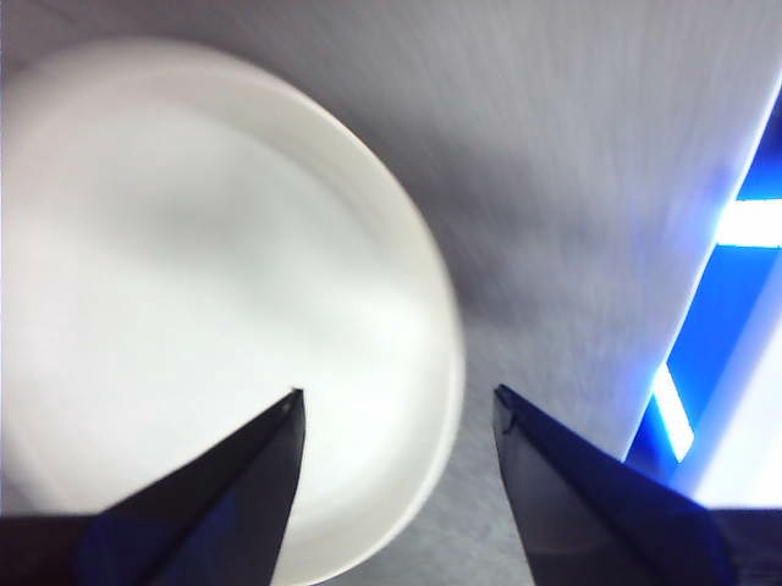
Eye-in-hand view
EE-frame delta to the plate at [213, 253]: Left: 3 inches, up: 0 inches, forward: 4 inches.
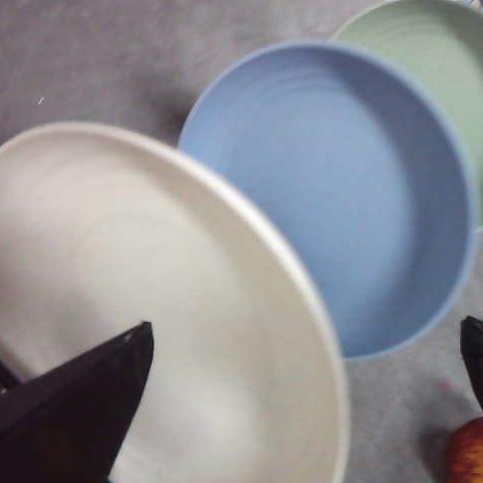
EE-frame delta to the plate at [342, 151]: Right: 1 inch, up: 1 inch, forward: 7 inches.
